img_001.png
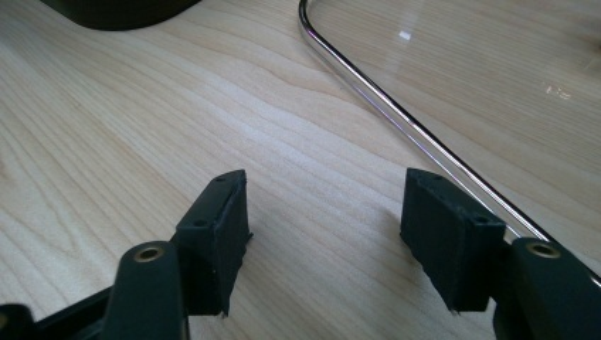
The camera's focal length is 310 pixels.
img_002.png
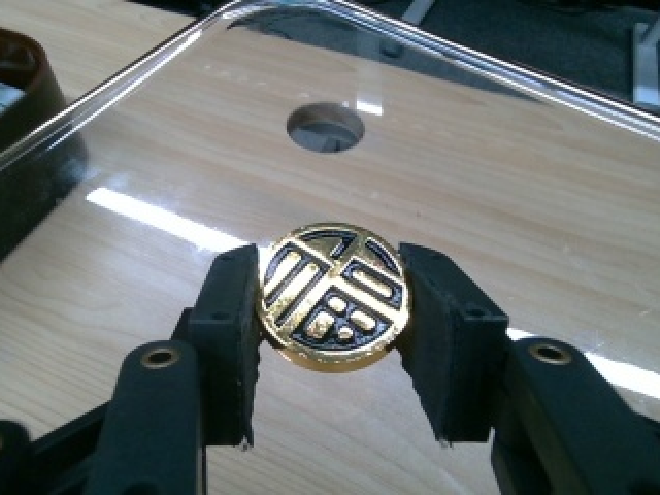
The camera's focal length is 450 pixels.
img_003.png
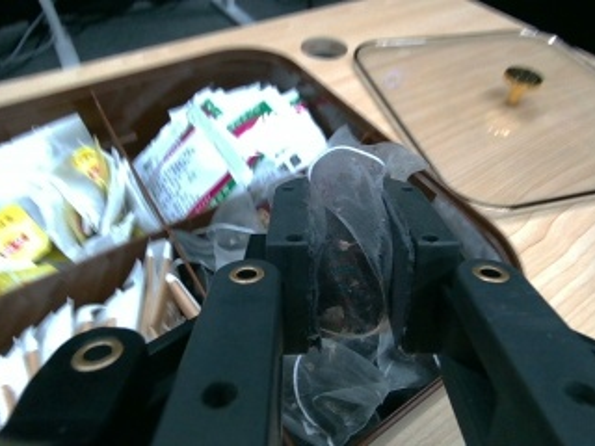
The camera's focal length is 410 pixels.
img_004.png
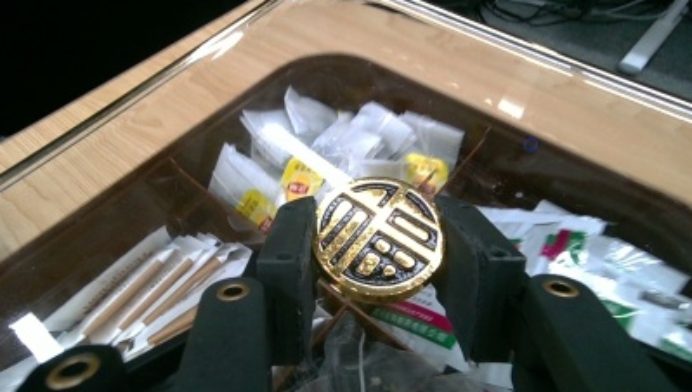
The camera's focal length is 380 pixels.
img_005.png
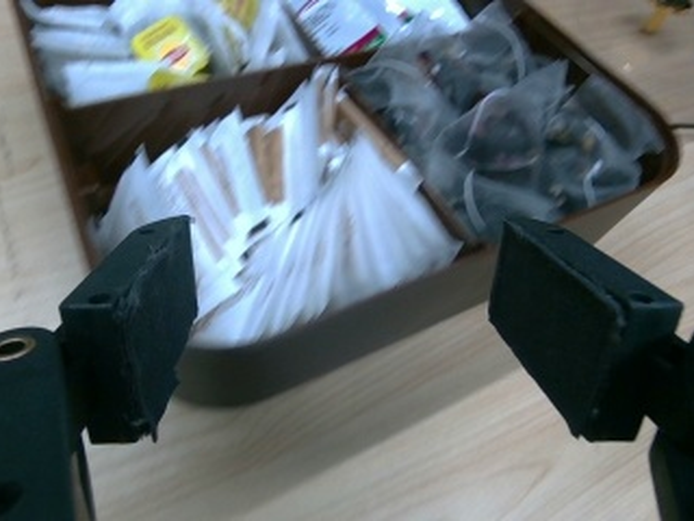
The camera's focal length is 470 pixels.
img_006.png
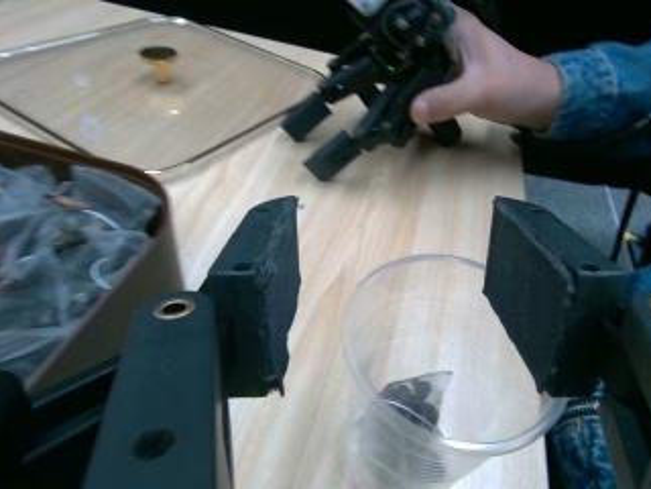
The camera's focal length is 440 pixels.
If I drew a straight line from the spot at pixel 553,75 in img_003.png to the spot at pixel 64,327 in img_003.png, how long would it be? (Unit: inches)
18.5 inches
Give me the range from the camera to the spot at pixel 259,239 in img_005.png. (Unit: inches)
Around 7.0 inches.
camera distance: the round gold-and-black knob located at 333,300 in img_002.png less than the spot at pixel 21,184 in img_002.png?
Yes
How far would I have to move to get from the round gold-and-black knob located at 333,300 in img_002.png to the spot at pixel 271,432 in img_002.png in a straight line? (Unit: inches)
It comes to 4.3 inches.
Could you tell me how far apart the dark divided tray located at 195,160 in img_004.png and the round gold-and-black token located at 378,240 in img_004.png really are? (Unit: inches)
About 6.1 inches apart.
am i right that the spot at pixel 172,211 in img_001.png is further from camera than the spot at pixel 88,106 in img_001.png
No
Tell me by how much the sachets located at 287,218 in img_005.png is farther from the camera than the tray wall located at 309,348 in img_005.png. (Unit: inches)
That's about 1.2 inches.
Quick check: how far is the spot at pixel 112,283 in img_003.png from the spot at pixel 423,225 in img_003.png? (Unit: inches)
~6.0 inches
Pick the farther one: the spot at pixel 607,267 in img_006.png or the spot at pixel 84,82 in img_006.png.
The more distant is the spot at pixel 84,82 in img_006.png.
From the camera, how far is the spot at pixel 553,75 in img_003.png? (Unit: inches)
I'd say 15.8 inches.
